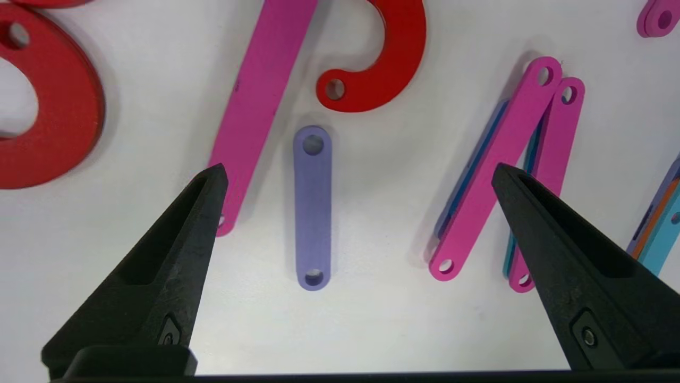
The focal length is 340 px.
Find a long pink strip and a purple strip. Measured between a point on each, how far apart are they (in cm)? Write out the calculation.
Long pink strip: at (563, 115), depth: about 18.2 cm
Purple strip: at (312, 148), depth: about 16.7 cm
Offset in the image plane: about 13.4 cm
Depth offset = 18.2 - 16.7 = 1.5 cm
Distance = sqrt(offset in the image plane^2 + depth offset^2) = sqrt(13.4^2 + 1.5^2) = 13.5 cm
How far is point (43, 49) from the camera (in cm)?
12.6
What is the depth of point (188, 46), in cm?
14.3
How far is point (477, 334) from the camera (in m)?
0.232
